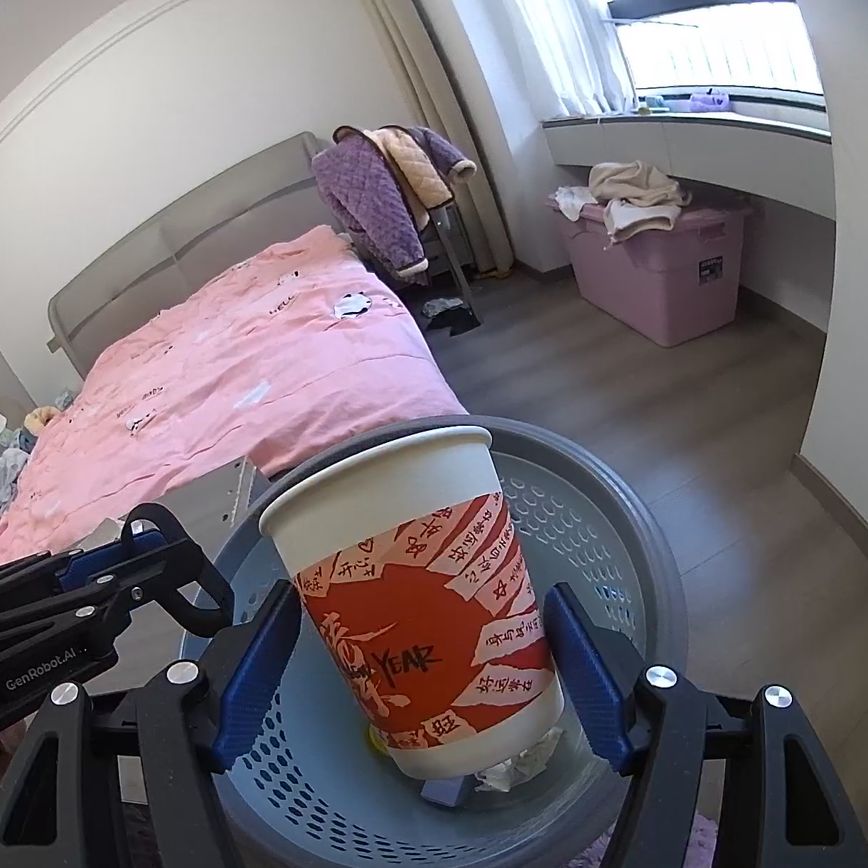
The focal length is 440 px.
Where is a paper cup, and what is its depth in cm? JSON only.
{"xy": [400, 550], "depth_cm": 9.3}
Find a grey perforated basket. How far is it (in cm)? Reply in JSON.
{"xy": [321, 810], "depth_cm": 19.3}
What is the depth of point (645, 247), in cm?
103.9
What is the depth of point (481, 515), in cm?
10.0
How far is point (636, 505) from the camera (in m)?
0.180
